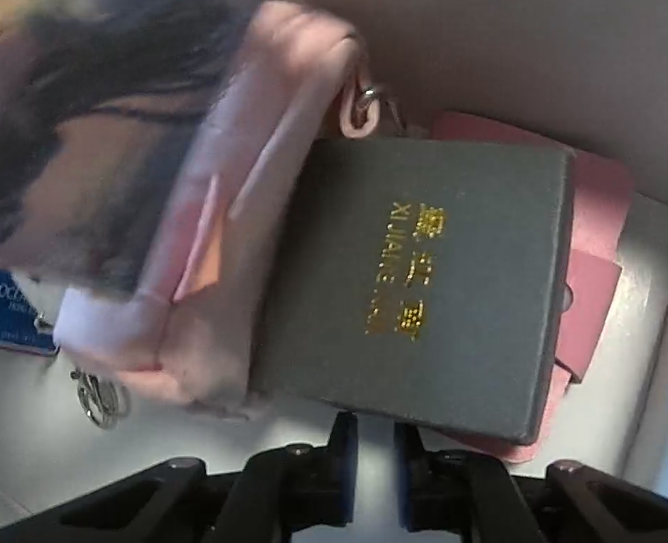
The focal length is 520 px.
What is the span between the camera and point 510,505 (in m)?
0.072

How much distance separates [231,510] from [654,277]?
169 millimetres

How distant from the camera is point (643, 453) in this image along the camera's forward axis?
152 millimetres

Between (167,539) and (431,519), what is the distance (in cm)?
4.6

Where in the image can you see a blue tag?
[6, 313]

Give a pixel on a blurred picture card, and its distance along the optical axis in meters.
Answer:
(34,59), 0.069 meters

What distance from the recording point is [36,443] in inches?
8.41

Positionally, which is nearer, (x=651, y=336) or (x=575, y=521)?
(x=575, y=521)

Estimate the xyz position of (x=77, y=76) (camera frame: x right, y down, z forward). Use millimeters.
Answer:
(-42, -32, 74)

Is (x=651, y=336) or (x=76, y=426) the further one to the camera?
(x=76, y=426)

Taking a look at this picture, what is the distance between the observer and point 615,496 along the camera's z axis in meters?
0.072

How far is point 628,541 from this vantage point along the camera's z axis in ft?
0.183

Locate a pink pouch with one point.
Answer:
(218, 221)

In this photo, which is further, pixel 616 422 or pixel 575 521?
pixel 616 422

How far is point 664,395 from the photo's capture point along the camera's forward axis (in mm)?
152

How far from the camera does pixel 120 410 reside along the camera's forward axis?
20.5 cm

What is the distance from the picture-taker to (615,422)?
0.531 feet

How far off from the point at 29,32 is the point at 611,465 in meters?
0.202

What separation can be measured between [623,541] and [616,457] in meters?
0.123

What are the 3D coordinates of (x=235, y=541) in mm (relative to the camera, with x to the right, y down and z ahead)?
(-14, 36, 64)
